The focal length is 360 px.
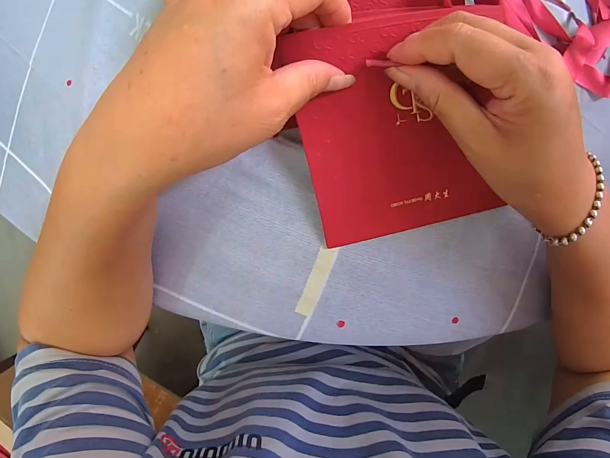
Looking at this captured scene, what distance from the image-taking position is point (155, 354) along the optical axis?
1.188 metres

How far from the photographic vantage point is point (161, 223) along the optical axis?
24.2cm

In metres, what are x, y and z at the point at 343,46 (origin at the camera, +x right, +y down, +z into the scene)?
(0.022, -0.093, 0.166)

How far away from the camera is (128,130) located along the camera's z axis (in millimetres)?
115

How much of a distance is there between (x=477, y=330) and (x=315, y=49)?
0.231m

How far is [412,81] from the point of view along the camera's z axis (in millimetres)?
160

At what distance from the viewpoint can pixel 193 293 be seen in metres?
0.250

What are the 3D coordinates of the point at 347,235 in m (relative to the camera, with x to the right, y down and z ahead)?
(0.028, 0.004, 0.238)

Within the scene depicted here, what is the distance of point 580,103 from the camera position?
21.8cm

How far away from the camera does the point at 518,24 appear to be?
19.7cm

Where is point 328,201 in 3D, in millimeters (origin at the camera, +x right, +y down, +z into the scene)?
(15, -17, 224)

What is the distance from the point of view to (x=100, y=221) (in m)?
0.136

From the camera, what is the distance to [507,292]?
249mm

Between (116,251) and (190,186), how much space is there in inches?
3.35
